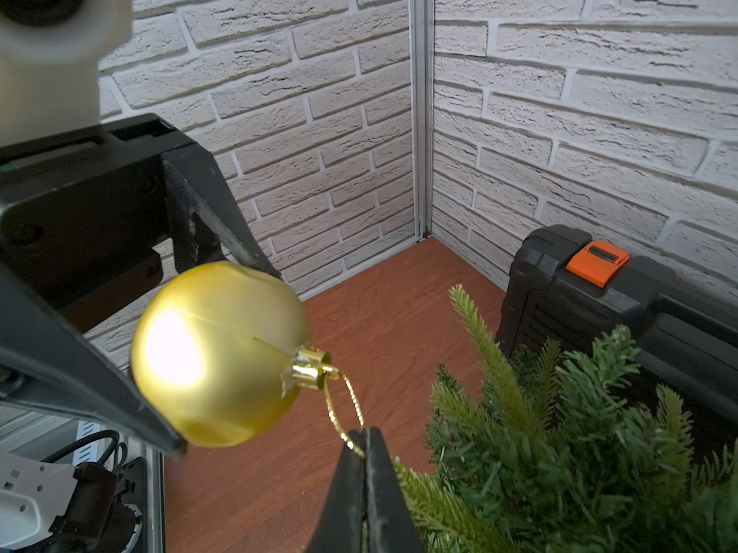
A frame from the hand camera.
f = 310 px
1. Find the distance between the surface at (290, 94) and the camera. Tell me briefly.
Close to 56 cm.
2. Compute the depth difference, the surface at (515, 224) minus the surface at (668, 356). Tell me briefly.
Looks like 37 cm.
3. Report the depth value at the surface at (377, 434). Tell me briefly.
Roughly 9 cm from the viewpoint.
4. Can you see whether the surface at (381, 379) or the surface at (710, 234) is farther from the camera? Tell me briefly.
That's the surface at (381, 379).
5. Tell me the distance from the viewpoint to the surface at (580, 234). Tell me briefly.
35 cm, roughly.
6. Between the surface at (580, 234) and the surface at (381, 379), how far is it? Tell me briefly.
Somewhere around 37 cm.
